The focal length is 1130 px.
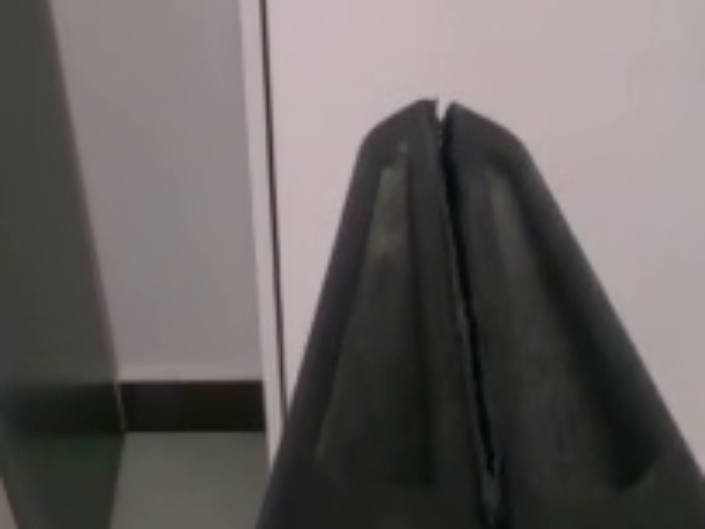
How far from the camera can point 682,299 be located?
0.67 meters

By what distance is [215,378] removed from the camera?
1.15 meters

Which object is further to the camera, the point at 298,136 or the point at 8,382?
the point at 8,382

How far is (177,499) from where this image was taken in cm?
112.0

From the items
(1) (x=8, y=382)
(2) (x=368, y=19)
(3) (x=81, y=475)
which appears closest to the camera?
(2) (x=368, y=19)

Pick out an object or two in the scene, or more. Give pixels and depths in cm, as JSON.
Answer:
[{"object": "white cabinet", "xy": [634, 74], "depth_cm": 56.2}]

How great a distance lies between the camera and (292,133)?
1.922ft

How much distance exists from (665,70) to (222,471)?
0.71 metres

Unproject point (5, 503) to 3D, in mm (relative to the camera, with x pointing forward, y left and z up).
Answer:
(805, 241, -164)

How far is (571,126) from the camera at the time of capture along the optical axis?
585mm

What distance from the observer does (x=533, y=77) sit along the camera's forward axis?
563 millimetres

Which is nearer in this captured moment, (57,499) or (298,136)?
(298,136)

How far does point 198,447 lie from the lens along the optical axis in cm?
115.3

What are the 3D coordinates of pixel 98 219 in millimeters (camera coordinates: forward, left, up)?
(997, 222, 39)

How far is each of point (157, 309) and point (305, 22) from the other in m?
0.58

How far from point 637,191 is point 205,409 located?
0.65 meters

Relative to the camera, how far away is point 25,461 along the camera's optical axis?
2.625ft

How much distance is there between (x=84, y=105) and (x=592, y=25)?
49.4 centimetres
